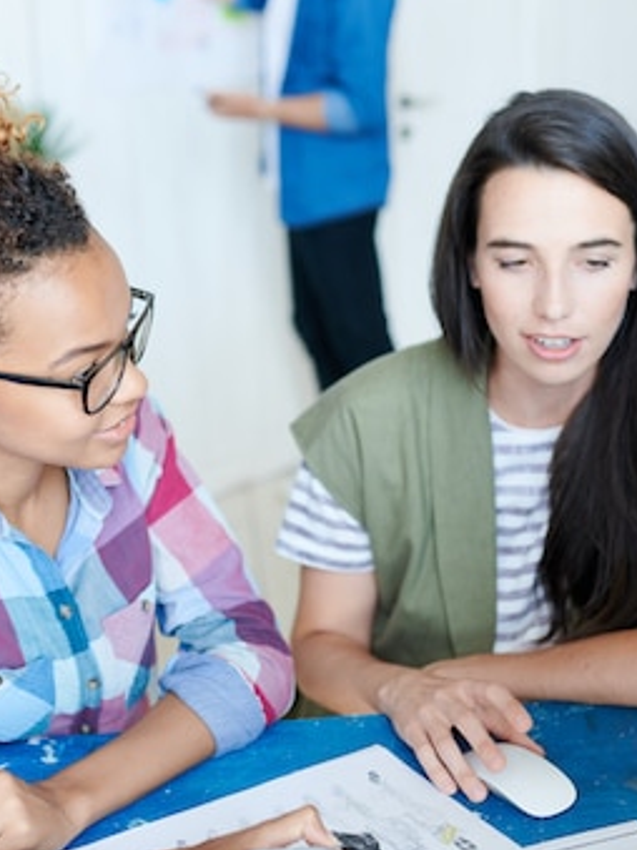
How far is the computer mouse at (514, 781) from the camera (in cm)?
108.9
